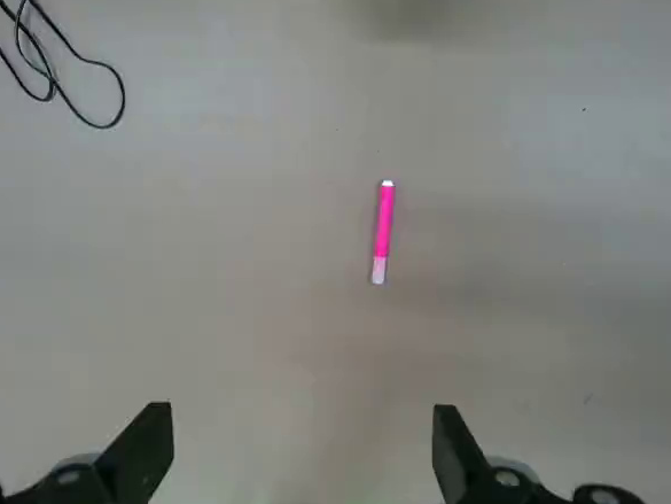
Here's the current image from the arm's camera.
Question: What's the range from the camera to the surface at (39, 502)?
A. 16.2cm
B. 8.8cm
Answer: B.

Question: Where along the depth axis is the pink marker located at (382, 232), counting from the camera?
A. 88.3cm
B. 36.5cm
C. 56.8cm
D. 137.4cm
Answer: C.

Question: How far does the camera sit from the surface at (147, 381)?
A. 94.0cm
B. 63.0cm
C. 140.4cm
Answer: B.

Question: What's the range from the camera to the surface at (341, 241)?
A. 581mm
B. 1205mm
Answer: A.

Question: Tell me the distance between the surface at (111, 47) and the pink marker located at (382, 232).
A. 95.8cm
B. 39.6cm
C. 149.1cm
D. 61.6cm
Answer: B.

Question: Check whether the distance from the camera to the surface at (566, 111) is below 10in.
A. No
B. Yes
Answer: A.

